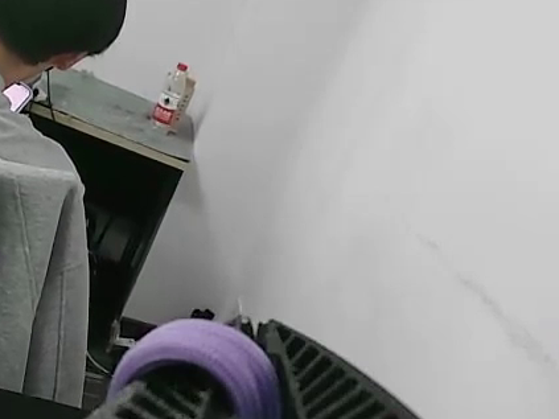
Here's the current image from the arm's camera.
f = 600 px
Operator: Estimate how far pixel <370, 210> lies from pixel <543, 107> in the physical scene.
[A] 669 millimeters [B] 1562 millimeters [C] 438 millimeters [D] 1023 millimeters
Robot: C
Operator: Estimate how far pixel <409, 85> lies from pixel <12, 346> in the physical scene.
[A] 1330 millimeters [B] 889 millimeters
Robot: B
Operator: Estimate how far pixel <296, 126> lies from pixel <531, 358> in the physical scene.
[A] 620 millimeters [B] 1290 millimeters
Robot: B
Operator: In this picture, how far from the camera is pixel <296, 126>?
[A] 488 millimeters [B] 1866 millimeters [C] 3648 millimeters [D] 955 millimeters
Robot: B
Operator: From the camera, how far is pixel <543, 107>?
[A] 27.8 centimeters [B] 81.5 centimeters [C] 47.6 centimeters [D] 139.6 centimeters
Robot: B
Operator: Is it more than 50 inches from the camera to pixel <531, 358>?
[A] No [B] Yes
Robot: A
